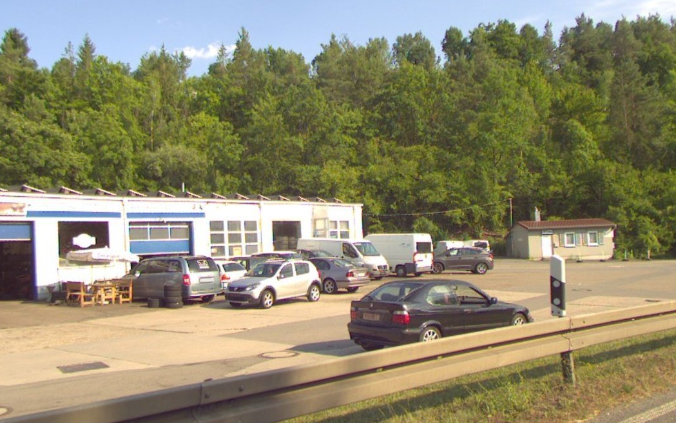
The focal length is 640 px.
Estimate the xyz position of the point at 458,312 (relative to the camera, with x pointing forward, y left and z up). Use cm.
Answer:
(1198, -220, -179)

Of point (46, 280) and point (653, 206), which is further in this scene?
point (653, 206)

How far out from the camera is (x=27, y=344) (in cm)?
1405

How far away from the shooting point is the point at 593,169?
71.4 meters

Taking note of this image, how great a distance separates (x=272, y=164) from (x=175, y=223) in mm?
37826

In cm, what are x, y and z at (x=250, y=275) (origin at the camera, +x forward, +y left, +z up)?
(2230, 310, -216)

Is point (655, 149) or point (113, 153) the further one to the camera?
point (655, 149)

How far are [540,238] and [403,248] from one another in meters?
30.4

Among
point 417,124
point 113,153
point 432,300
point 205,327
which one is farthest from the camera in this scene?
point 417,124

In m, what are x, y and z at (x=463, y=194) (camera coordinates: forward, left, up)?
(69.82, -13.19, 1.74)

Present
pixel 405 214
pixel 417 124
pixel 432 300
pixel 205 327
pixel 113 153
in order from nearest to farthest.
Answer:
pixel 432 300, pixel 205 327, pixel 113 153, pixel 405 214, pixel 417 124

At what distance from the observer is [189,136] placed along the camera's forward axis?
2975 inches

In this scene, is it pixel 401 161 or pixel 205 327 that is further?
pixel 401 161

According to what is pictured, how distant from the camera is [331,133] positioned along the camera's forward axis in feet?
234

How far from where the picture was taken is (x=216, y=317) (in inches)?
743

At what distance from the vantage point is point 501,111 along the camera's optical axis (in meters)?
70.8

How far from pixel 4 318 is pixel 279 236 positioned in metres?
19.3

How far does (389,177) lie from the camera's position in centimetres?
7082

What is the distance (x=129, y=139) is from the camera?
66929 mm

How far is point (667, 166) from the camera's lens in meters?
80.6

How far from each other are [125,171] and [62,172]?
8746mm

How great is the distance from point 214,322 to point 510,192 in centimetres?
5772

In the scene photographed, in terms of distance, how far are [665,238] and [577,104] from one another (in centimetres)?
2331
